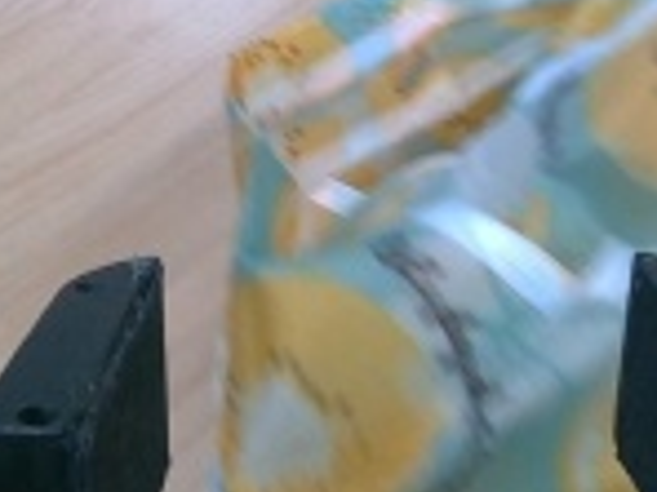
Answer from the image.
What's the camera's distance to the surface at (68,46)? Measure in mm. 313 millimeters
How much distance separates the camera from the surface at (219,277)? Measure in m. 0.260 meters
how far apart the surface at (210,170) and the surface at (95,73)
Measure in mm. 57 millimeters
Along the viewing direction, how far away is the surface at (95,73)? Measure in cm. 30.5 centimeters
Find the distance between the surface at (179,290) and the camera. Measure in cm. 25.9 centimeters
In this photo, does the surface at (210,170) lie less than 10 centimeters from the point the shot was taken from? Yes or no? No
